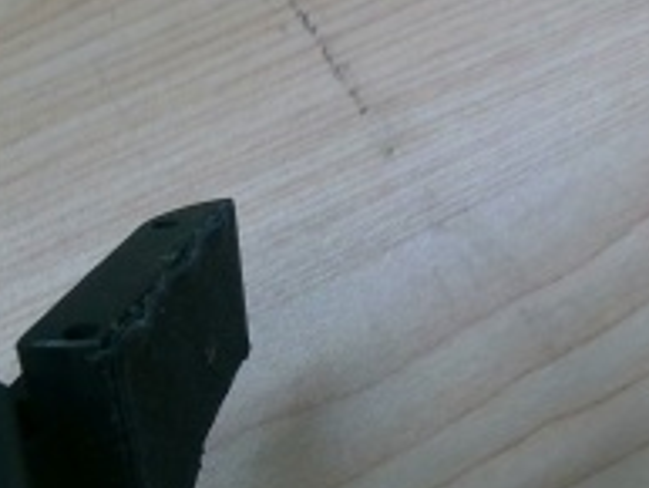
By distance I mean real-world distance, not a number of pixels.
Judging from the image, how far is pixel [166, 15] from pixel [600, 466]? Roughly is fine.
About 12 cm.

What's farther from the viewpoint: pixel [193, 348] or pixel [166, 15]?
Pixel [166, 15].

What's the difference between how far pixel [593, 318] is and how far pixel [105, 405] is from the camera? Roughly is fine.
About 5 cm.

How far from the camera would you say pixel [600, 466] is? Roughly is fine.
About 11 cm.

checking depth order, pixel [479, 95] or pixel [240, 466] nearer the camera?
Pixel [240, 466].

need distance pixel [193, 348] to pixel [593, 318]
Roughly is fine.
About 7 cm.

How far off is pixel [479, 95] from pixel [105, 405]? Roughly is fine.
About 10 cm.

